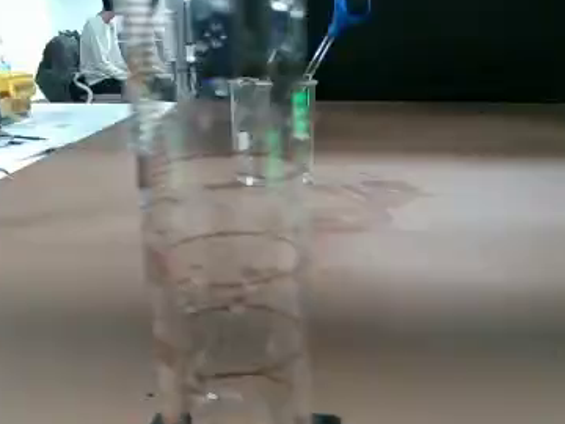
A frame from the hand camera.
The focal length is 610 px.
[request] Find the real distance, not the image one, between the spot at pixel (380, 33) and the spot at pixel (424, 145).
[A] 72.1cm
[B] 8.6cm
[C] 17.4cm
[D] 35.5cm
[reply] A
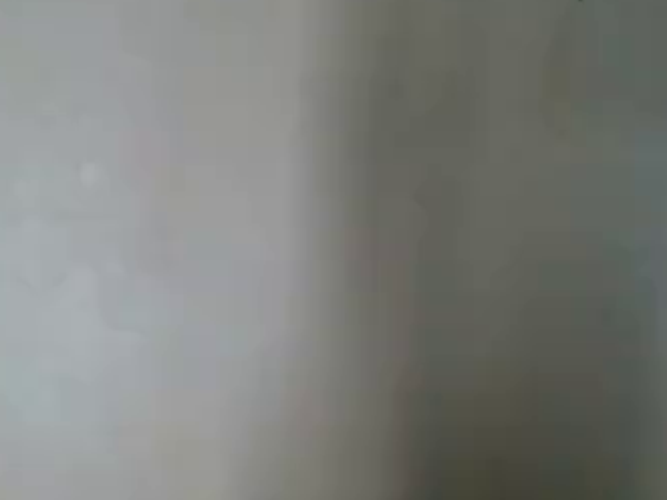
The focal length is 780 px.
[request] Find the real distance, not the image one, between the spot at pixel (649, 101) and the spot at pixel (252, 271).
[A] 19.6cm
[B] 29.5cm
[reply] B
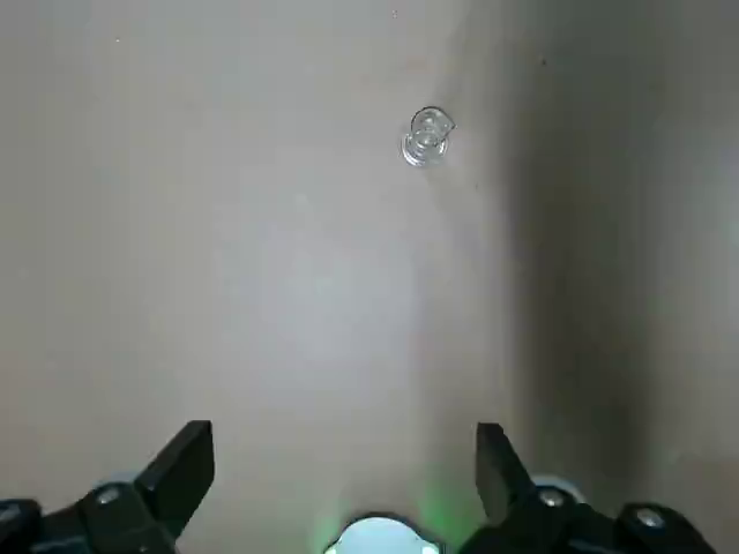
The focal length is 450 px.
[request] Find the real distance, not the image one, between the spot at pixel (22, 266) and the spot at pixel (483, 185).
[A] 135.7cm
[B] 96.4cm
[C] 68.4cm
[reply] C
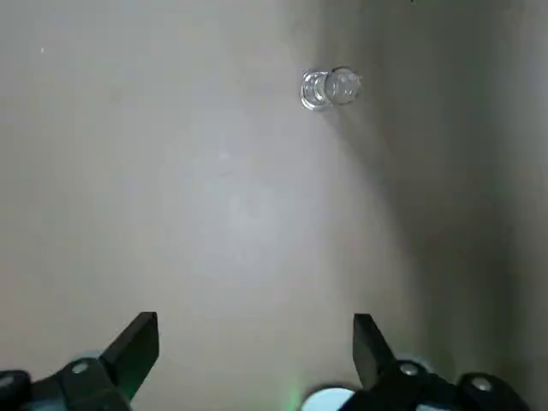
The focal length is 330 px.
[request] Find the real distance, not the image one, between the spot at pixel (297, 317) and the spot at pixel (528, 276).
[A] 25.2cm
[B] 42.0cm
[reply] B
